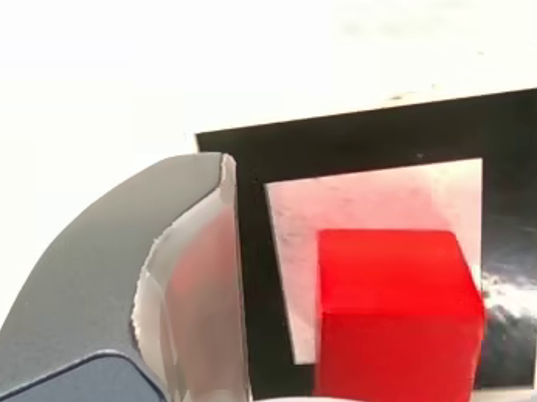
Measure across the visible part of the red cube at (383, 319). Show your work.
Real span ~ 4.0 cm
Opposite edges: (318, 318), (483, 322)
Span in pixels = sqrt((483 - 318)**2 + (322 - 318)**2) = 165 px
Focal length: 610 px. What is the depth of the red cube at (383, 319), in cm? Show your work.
Distance from the camera = focal length * real span / span in pixels = 610 * 4.0 / 165 = 14.8 cm
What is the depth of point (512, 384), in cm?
20.6
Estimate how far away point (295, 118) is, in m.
0.17
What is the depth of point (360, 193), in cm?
17.8
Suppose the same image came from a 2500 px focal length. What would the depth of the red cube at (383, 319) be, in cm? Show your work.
Distance from the camera = focal length * real span / span in pixels = 2500 * 4.0 / 165 = 60.6 cm
